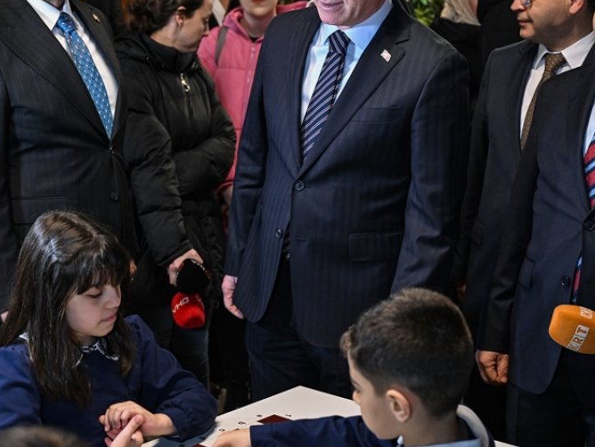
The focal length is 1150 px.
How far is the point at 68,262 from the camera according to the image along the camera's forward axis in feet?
7.78

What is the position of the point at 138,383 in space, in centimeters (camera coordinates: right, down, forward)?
(-35, 35, 249)

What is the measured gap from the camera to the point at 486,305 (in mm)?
3003

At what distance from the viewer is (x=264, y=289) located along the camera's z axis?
293cm

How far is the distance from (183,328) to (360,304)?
3.93ft

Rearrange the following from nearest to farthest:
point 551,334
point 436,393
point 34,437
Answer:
point 34,437 < point 436,393 < point 551,334

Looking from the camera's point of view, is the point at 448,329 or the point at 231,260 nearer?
the point at 448,329

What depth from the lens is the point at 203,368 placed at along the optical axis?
4041 mm

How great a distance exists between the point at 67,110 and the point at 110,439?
1058 mm

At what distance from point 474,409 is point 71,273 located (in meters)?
1.89

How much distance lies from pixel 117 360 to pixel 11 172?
813 millimetres

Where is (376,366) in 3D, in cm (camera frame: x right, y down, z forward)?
(13, 24, 195)

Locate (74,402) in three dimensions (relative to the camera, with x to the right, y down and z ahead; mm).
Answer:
(-456, 367, 2334)

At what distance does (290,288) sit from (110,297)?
0.67 m

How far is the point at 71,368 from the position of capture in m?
2.33

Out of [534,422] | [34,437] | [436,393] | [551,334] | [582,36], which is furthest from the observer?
[582,36]

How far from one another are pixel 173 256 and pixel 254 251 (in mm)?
608

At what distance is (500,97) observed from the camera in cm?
331

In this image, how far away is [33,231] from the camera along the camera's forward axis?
246 cm

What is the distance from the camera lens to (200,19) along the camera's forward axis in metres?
4.08

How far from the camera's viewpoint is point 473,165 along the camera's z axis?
345 cm

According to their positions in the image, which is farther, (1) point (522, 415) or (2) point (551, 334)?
(1) point (522, 415)
